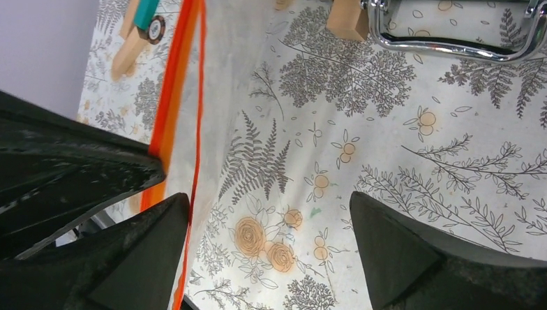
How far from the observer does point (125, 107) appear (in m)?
0.460

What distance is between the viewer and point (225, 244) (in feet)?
1.053

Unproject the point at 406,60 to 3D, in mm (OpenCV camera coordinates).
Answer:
(98, -70, 224)

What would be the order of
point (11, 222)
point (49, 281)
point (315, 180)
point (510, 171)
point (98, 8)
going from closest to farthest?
point (49, 281)
point (11, 222)
point (510, 171)
point (315, 180)
point (98, 8)

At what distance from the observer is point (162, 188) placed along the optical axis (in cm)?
14.7

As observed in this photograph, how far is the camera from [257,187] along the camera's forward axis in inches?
11.79

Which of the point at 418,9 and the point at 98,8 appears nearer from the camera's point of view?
the point at 418,9

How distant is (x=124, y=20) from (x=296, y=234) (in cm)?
40.8

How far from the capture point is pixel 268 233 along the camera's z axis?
0.288 metres

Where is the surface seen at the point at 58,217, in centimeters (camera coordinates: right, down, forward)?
(-9.0, 2.6, 12.4)

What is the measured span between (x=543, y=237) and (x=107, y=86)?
0.567 m

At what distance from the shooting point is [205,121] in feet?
1.106

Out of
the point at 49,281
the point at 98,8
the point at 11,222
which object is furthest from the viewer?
the point at 98,8

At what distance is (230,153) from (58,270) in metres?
0.266

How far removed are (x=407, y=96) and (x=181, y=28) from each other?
0.169 m

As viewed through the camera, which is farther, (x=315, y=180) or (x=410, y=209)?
(x=315, y=180)

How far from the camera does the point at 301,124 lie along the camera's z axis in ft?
0.898

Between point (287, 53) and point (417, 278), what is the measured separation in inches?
9.63

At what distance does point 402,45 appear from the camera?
219mm

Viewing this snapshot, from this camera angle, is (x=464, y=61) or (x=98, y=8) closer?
(x=464, y=61)

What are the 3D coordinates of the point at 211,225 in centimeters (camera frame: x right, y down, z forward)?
(-7.0, 7.9, 33.5)

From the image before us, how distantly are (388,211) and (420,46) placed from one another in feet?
0.492

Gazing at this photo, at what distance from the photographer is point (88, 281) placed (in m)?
0.068
